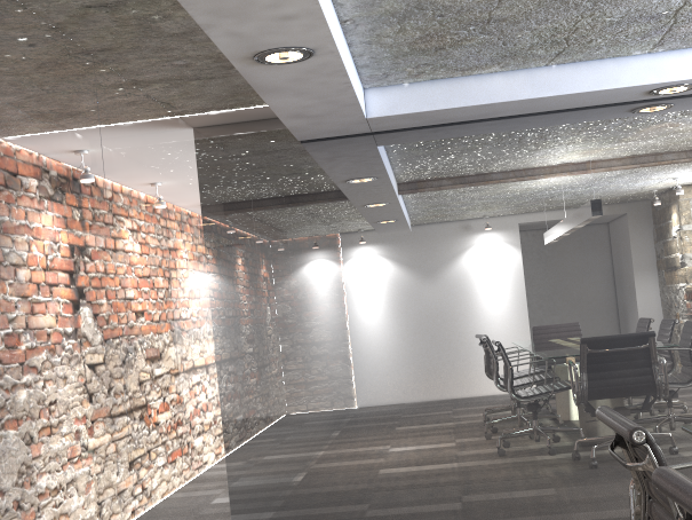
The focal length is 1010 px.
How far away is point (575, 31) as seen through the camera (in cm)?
403

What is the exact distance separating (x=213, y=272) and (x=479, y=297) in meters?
1.34

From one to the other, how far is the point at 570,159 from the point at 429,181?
69cm

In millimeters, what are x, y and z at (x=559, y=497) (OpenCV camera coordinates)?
(1035, 1149, 4890)

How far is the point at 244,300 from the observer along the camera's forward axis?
5079 mm

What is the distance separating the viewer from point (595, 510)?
487 cm

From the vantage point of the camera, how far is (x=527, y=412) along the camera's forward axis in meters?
4.93

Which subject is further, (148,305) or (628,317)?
(628,317)

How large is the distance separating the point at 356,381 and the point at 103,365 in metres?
1.84

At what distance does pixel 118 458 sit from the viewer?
345 centimetres

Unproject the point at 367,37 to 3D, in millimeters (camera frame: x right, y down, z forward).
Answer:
(81, -829, 3806)

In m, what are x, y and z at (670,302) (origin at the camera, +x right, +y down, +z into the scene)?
(1.56, 0.21, 4.88)

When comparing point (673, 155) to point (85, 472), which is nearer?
point (85, 472)

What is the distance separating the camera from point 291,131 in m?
4.77

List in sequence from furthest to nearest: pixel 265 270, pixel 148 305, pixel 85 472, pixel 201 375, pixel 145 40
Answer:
pixel 265 270, pixel 201 375, pixel 148 305, pixel 145 40, pixel 85 472

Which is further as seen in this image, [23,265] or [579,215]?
[579,215]

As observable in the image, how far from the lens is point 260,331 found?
506 centimetres

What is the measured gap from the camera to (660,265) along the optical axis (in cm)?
490

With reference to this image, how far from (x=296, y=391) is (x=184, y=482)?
94 cm

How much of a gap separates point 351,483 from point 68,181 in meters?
2.38

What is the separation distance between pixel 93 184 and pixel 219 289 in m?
1.65

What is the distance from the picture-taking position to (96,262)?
3458 mm

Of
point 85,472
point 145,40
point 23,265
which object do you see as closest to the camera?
point 23,265
